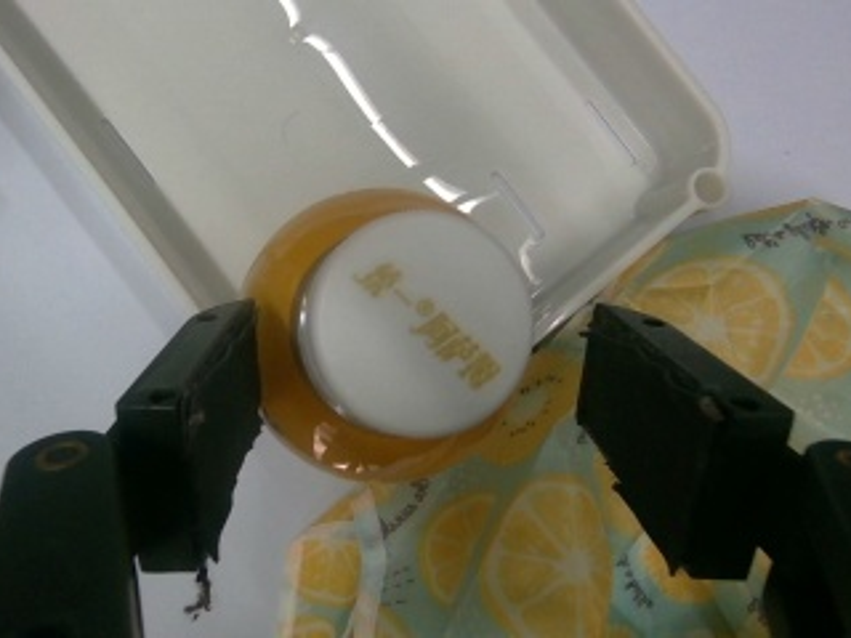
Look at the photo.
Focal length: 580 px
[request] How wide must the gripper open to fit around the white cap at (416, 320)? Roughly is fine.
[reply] Approx. 41 mm.
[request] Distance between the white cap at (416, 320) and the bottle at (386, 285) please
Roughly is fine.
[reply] Approx. 8 mm.
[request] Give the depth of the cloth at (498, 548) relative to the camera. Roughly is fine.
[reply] Approx. 158 mm.
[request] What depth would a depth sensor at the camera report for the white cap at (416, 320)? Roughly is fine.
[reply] Approx. 97 mm.
